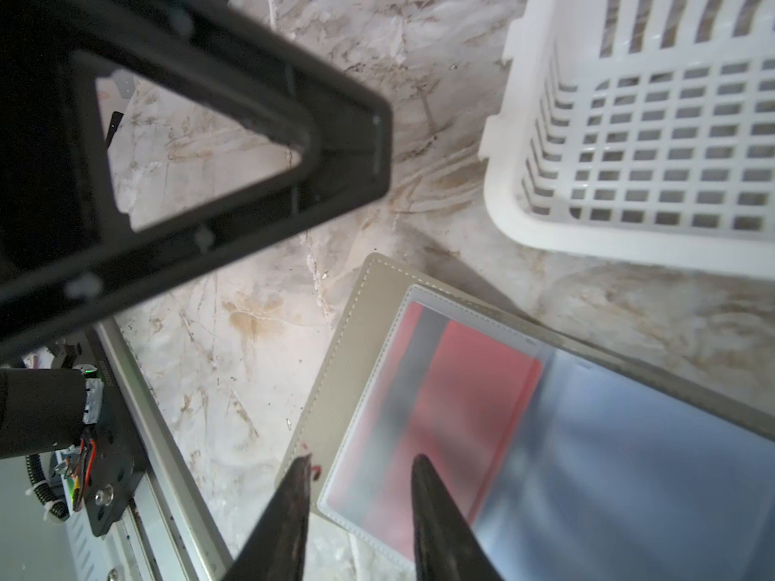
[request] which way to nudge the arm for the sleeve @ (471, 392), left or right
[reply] Right
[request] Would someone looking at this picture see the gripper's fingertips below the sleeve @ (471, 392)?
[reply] Yes
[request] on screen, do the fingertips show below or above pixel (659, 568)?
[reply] Above
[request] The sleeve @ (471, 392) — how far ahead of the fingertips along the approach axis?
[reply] Around 30 mm
